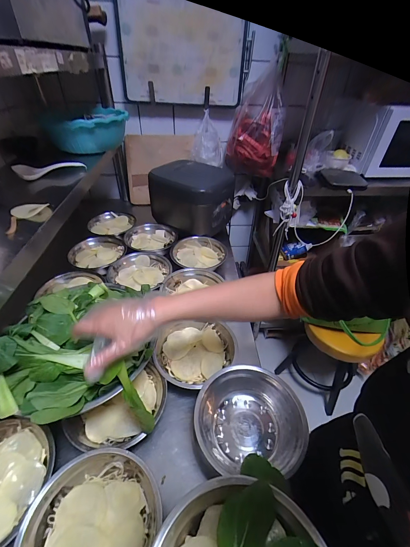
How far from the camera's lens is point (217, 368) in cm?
59.1

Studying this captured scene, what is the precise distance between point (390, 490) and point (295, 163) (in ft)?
3.049

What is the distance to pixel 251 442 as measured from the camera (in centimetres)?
47.5

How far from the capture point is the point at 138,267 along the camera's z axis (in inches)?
33.33

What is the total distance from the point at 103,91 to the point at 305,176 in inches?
34.37

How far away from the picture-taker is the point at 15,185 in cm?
66.8

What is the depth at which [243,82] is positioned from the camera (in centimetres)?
102.4

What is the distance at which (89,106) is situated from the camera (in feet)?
3.416

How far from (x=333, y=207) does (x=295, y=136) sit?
389mm

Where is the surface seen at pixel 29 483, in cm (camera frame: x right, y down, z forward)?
(-28.3, 33.9, 41.3)

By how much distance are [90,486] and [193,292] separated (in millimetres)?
346

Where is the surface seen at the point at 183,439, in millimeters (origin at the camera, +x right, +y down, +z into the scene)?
(-42, 325, 502)

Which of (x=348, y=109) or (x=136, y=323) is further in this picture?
(x=348, y=109)

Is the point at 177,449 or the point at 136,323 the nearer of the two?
the point at 136,323

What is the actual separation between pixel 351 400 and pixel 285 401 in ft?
3.839

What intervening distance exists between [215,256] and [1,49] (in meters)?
0.676

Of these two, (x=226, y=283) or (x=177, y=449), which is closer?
(x=226, y=283)

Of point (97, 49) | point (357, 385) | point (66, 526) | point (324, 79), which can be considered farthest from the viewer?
point (357, 385)

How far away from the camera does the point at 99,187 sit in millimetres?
1272

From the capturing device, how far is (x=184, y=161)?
1033mm

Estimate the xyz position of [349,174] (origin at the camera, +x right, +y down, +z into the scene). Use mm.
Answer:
(570, -390, 1009)

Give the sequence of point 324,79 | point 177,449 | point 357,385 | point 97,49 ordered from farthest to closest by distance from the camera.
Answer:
1. point 357,385
2. point 97,49
3. point 324,79
4. point 177,449

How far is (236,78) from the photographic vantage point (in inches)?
40.02
